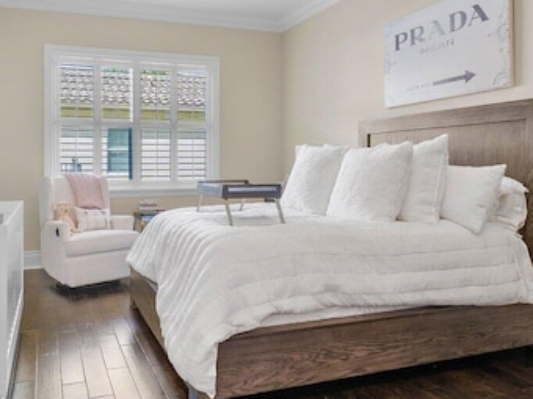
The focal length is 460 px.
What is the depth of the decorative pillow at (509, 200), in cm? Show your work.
Opposite edges: (519, 181), (506, 226)
Actual size ≈ 25.3 cm
Size in the image = √((519 - 506)² + (226 - 181)²) = 47 px
Depth = focal length × actual size / size in the image = 460 × 25.3 / 47 = 247.6 cm
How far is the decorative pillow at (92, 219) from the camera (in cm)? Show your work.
Opposite edges: (75, 218), (110, 218)
Actual size ≈ 30.2 cm
Size in the image = 110 - 75 = 35 px
Depth = focal length × actual size / size in the image = 460 × 30.2 / 35 = 396.9 cm
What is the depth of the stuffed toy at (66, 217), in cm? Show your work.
Opposite edges: (70, 203), (70, 231)
Actual size ≈ 23.9 cm
Size in the image = 231 - 203 = 28 px
Depth = focal length × actual size / size in the image = 460 × 23.9 / 28 = 392.6 cm
